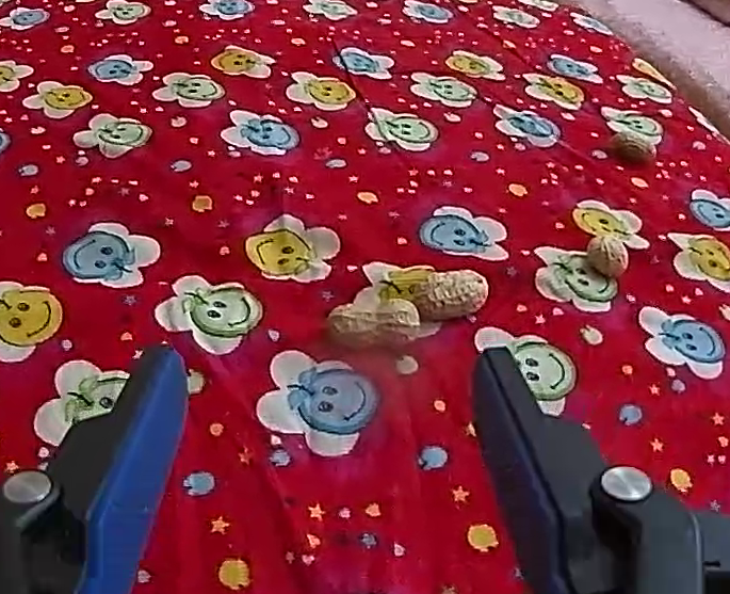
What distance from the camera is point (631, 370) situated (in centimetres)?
22.9

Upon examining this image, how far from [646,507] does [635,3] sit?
3.286 feet

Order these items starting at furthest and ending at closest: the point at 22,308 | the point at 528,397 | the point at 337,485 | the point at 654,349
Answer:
the point at 654,349 > the point at 22,308 > the point at 337,485 > the point at 528,397

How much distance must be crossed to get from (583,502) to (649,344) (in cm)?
18.1

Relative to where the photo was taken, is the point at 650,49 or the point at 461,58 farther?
the point at 650,49

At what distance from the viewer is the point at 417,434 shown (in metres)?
0.204

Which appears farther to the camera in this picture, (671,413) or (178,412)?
(671,413)

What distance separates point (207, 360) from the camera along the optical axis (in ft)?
0.692

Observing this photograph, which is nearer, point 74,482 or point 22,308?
point 74,482

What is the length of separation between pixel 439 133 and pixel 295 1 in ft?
0.609

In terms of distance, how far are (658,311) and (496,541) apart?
5.01 inches

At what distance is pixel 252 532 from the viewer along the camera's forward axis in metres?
0.174

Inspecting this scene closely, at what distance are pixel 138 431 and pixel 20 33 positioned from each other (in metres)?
0.381

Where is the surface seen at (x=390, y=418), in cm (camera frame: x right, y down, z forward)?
(0.8, 3.9, 20.7)

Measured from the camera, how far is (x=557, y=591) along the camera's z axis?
0.071 meters

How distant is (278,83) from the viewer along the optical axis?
348mm

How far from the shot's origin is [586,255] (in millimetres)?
269

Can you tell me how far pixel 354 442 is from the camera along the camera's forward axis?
19.9 centimetres

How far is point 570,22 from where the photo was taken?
18.47 inches

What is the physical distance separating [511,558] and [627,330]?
109 mm

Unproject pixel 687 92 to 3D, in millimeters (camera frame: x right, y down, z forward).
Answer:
(429, -253, 757)

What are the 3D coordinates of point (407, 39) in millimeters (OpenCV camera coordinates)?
(29, -168, 409)

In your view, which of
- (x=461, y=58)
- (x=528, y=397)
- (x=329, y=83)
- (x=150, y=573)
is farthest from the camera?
(x=461, y=58)
